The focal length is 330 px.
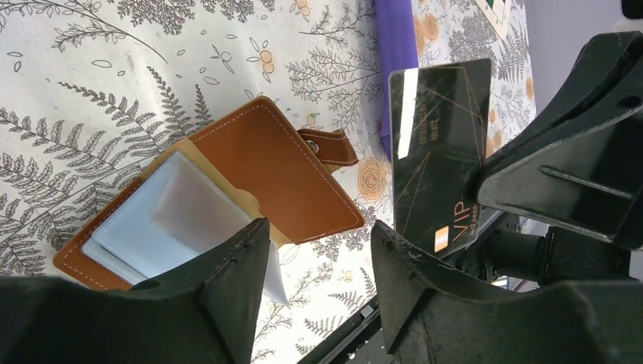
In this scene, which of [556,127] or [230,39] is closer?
[556,127]

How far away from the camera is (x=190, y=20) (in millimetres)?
202

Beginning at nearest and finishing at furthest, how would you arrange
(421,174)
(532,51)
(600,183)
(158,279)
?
1. (158,279)
2. (421,174)
3. (600,183)
4. (532,51)

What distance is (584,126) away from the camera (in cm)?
14.5

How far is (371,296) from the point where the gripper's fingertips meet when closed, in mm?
194

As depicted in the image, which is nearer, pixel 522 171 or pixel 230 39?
pixel 522 171

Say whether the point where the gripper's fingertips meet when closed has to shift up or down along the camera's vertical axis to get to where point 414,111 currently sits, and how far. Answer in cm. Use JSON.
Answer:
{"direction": "up", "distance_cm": 4.6}

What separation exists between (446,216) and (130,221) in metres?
0.160

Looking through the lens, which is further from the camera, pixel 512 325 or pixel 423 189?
pixel 423 189

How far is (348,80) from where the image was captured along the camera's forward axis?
0.955 ft

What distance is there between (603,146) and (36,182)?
0.271m

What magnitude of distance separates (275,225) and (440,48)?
31.8 cm

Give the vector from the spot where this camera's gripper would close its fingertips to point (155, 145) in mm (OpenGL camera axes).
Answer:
(-96, 42, -40)

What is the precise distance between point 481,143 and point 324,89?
16.0 centimetres

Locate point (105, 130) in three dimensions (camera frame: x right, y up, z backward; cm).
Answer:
(-11.7, 3.0, -17.3)

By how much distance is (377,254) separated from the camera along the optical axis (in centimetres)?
12.3

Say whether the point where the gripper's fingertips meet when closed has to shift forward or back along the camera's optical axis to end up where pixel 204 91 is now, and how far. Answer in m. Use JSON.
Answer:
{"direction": "forward", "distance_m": 0.059}

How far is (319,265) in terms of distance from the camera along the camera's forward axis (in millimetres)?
271

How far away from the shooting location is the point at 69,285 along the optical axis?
0.036 meters

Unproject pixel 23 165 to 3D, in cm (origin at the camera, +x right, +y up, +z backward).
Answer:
(-14.2, 0.9, -15.2)

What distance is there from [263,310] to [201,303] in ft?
0.607

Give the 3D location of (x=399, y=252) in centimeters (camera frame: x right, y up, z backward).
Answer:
(2.4, -2.1, -10.1)

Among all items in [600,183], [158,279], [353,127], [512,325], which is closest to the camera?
[512,325]

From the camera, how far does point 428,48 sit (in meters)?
0.374

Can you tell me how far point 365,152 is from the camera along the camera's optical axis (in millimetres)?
306

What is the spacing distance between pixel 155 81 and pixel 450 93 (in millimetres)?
163

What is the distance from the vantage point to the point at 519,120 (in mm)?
562
